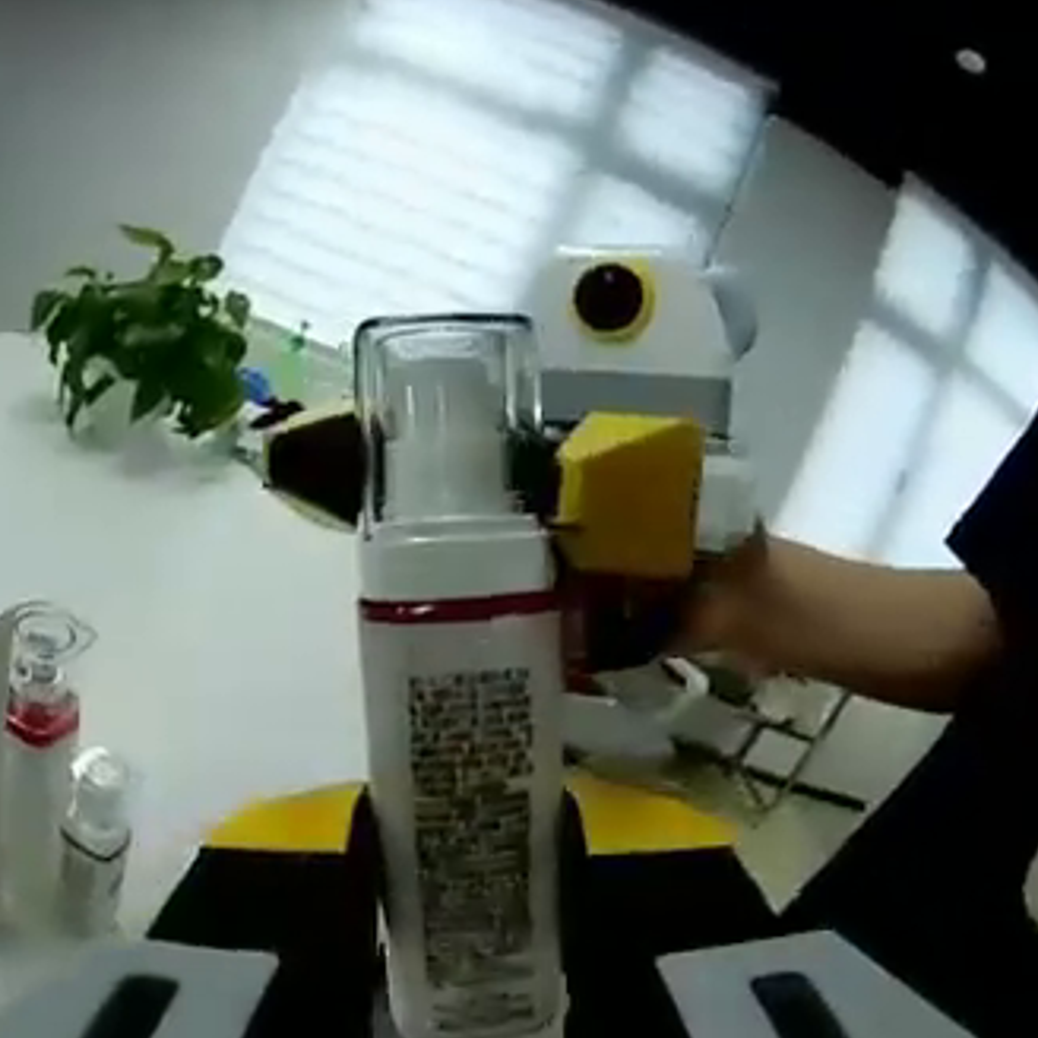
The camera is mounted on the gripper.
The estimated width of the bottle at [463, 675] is 1 inch.
